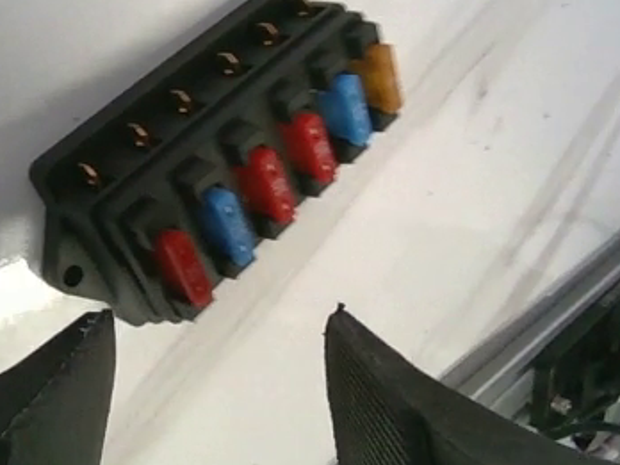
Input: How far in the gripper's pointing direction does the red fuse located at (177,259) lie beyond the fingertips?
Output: About 0.01 m.
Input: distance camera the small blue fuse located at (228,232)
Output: About 0.16 m.
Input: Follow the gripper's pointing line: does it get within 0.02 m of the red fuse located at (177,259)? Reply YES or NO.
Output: YES.
